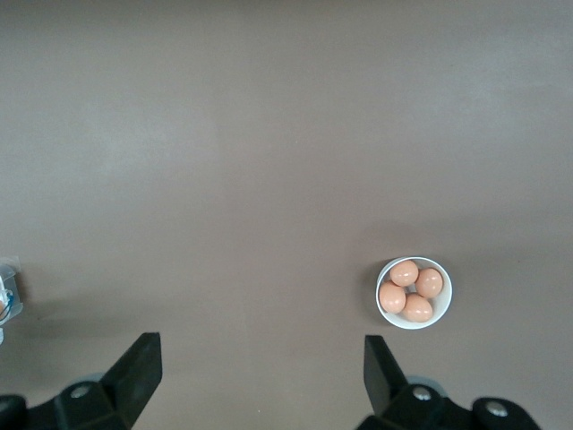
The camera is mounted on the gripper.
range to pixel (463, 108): 53.7 cm
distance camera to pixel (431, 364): 59.9 cm
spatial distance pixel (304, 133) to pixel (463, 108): 25.0 cm
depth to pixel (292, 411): 61.9 cm
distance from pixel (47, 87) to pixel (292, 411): 68.6 cm
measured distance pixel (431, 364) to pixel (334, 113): 45.8 cm
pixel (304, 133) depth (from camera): 54.9 cm
